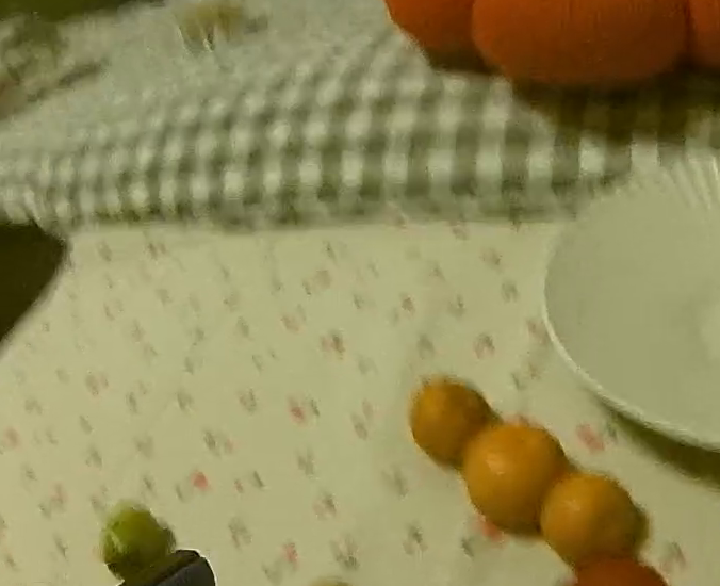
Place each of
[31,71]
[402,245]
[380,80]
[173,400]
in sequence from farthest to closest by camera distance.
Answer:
1. [31,71]
2. [380,80]
3. [402,245]
4. [173,400]

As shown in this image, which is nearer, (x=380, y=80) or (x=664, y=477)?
(x=664, y=477)

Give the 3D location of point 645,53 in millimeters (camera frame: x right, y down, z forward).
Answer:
(156, -138, 414)

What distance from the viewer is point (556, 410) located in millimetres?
347

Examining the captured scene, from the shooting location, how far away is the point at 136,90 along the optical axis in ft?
2.24

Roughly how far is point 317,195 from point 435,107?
0.10 metres

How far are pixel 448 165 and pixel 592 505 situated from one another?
0.27 meters

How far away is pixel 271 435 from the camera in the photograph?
39.4 centimetres

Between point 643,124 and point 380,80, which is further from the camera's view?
point 380,80

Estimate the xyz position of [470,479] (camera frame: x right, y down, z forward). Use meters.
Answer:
(0.043, 0.074, 0.307)

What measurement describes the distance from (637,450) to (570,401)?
0.140 feet

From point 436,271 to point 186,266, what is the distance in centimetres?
19.2

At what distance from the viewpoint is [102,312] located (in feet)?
1.77

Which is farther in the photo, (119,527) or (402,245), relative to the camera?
(402,245)

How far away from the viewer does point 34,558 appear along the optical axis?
37.3cm

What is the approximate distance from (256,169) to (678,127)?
28.3 centimetres

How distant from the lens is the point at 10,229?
0.69 meters

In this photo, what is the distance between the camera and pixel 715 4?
1.278ft

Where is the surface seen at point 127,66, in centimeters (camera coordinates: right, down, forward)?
(-26.4, -25.4, 84.2)

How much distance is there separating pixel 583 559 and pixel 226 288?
311 mm

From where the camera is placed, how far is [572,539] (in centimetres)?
27.4

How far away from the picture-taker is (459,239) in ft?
1.56

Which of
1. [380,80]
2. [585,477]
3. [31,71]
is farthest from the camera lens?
[31,71]
